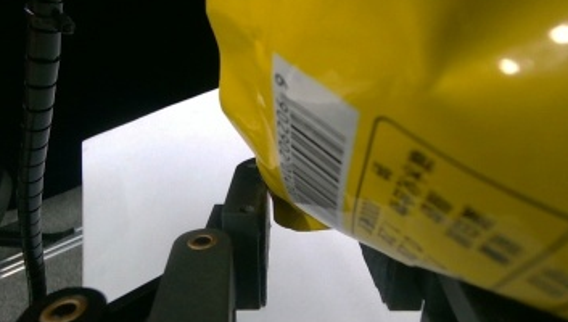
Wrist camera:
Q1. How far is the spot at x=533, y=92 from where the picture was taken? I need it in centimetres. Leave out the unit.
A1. 4

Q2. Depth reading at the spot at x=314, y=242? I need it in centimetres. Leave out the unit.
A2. 25

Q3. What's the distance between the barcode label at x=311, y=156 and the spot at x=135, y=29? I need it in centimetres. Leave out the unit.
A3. 97

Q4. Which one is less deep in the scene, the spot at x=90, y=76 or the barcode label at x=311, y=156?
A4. barcode label at x=311, y=156

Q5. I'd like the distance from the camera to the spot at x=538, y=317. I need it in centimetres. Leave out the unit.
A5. 6

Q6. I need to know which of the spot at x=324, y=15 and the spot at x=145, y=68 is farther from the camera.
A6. spot at x=145, y=68

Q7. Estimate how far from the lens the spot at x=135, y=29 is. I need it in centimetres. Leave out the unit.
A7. 89

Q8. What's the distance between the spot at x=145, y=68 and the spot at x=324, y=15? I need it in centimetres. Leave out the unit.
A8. 100

